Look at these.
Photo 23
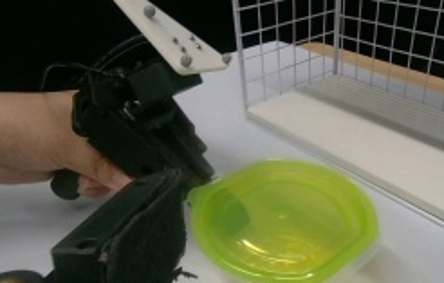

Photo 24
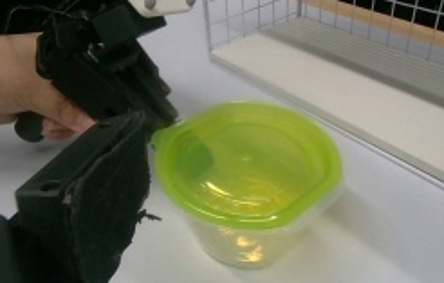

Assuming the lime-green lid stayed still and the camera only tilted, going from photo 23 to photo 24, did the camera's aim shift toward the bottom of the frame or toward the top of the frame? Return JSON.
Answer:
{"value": "toward the bottom of the frame"}
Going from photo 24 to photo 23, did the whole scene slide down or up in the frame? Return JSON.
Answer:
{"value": "down"}
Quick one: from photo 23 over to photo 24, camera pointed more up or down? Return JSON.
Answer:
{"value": "down"}
